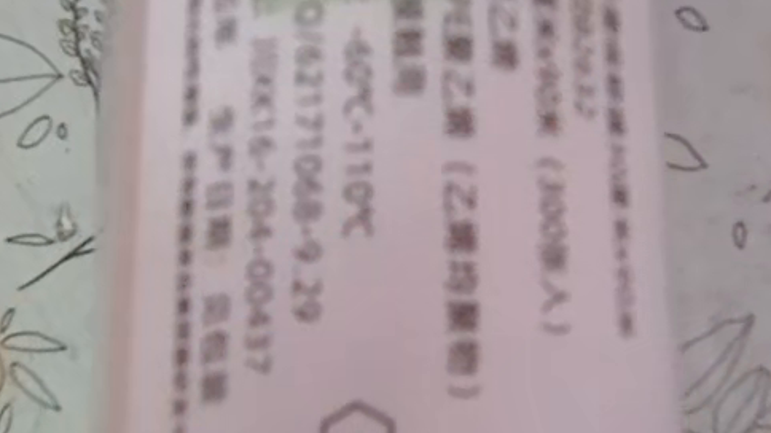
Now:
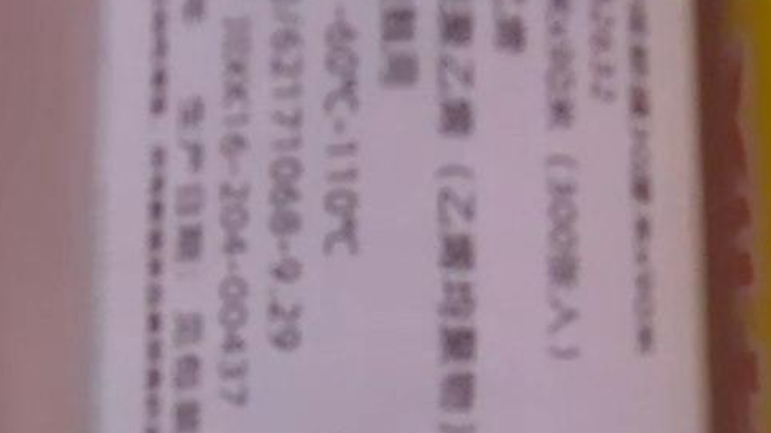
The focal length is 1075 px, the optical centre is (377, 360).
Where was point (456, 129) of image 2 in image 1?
moved
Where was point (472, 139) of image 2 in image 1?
moved
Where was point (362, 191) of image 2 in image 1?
moved
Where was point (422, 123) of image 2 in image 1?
moved
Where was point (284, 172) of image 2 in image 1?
moved
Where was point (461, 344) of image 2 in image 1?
moved
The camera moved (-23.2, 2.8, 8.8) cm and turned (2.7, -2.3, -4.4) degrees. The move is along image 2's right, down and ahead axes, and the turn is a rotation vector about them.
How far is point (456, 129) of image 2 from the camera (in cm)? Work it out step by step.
Match in image 1: it moved, so can't triangulate
Estimated depth ≈ 7.9 cm
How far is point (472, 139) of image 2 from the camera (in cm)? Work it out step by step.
Match in image 1: it moved, so can't triangulate
Estimated depth ≈ 7.9 cm
